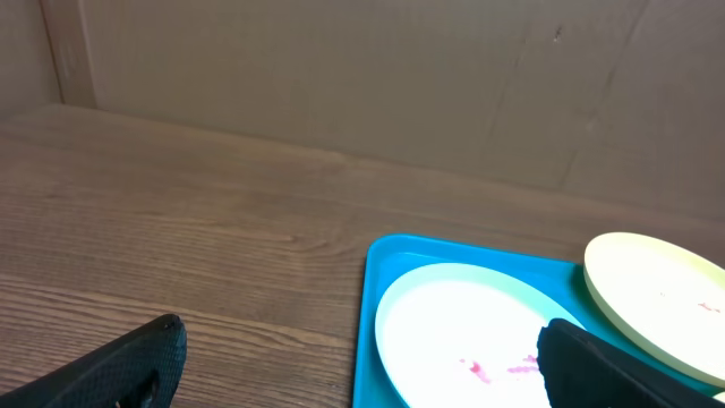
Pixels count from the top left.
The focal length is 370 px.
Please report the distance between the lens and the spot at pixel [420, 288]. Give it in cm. Around 33.8 cm
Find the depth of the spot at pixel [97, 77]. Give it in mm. Around 589 mm
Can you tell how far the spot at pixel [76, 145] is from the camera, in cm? Around 49.6 cm
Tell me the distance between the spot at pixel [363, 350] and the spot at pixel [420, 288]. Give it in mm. Around 86 mm
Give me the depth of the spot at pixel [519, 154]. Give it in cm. Around 60.1 cm
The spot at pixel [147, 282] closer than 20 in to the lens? Yes
